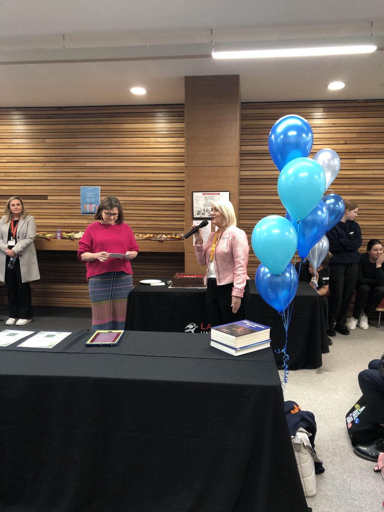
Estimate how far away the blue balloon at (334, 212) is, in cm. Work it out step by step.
Edge pixels: (327, 194), (331, 229)
True size ≈ 35.7 cm
Apparent size = √((331 − 327)² + (229 − 194)²) = 35 px
Focal length ≈ 350 px
Distance = focal length × true size ÷ apparent size = 350 × 35.7 ÷ 35 = 357.0 cm
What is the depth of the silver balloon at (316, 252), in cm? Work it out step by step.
Edge pixels: (328, 239), (310, 264)
True size ≈ 29.0 cm
Apparent size = √((328 − 310)² + (264 − 239)²) = 31 px
Distance = focal length × true size ÷ apparent size = 350 × 29.0 ÷ 31 = 327.4 cm
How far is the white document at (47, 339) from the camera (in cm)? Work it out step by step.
Edge pixels: (17, 346), (71, 333)
True size ≈ 32.6 cm
Apparent size = √((71 − 17)² + (346 − 333)²) = 56 px
Distance = focal length × true size ÷ apparent size = 350 × 32.6 ÷ 56 = 203.8 cm
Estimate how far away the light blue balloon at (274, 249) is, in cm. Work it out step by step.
Edge pixels: (276, 215), (276, 275)
True size ≈ 37.5 cm
Apparent size = 275 − 215 = 60 px
Distance = focal length × true size ÷ apparent size = 350 × 37.5 ÷ 60 = 218.8 cm
